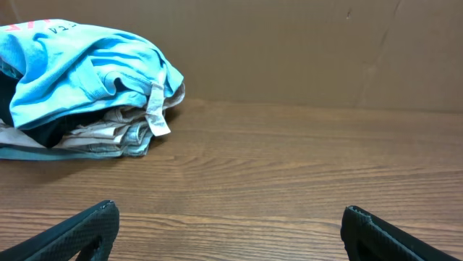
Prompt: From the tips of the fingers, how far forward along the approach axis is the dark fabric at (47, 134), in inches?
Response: 7.3

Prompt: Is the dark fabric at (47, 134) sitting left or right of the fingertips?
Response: left

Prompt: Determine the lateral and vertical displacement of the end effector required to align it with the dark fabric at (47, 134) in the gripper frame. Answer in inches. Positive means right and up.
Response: -9.0, -2.3

